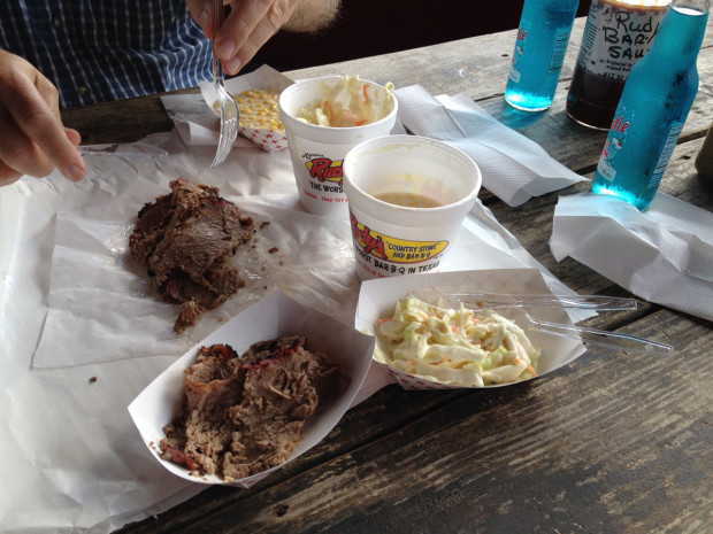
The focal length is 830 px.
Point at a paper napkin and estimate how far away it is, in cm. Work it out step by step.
Position in the image: (485, 145)
Edge pixels: (396, 92), (559, 188)
Size in the image = √((559 − 396)² + (188 − 92)²) = 189 px
Actual size ≈ 15.3 cm
Depth = focal length × actual size / size in the image = 830 × 15.3 / 189 = 67.2 cm
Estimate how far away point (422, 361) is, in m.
0.45
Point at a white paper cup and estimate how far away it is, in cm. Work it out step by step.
Position in the image: (401, 223)
Edge pixels: (376, 277), (431, 139)
Size in the image = √((431 − 376)² + (277 − 139)²) = 149 px
Actual size ≈ 9.3 cm
Depth = focal length × actual size / size in the image = 830 × 9.3 / 149 = 51.8 cm
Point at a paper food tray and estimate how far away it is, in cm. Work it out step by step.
Position in the image: (242, 339)
Edge pixels: (136, 424), (370, 337)
Size in the image = √((370 − 136)² + (424 − 337)²) = 250 px
Actual size ≈ 14.3 cm
Depth = focal length × actual size / size in the image = 830 × 14.3 / 250 = 47.5 cm
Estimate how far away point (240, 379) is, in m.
0.45
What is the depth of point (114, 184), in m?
0.61
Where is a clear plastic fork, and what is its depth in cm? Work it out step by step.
Position in the image: (557, 326)
Edge pixels: (414, 292), (672, 347)
Size in the image = √((672 − 414)² + (347 − 292)²) = 264 px
Actual size ≈ 15.4 cm
Depth = focal length × actual size / size in the image = 830 × 15.4 / 264 = 48.4 cm
